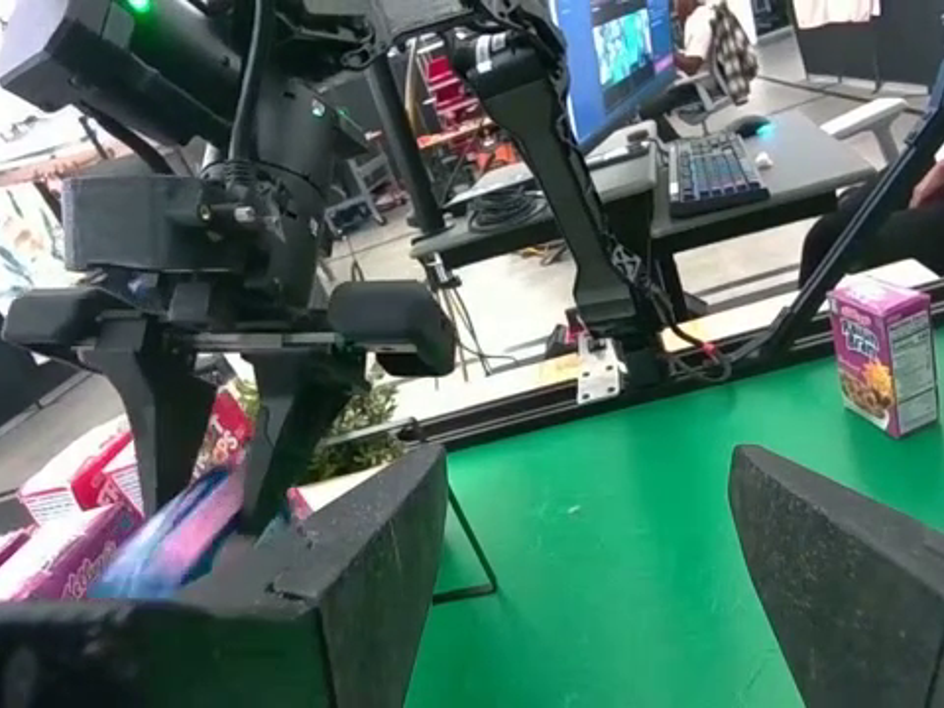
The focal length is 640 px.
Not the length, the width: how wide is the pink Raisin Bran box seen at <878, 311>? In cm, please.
It measures about 7.4 cm.
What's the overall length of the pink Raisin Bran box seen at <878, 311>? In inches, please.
Best guess, 5.2 in.
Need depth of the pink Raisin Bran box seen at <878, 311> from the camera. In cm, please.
Roughly 49.5 cm from the viewpoint.
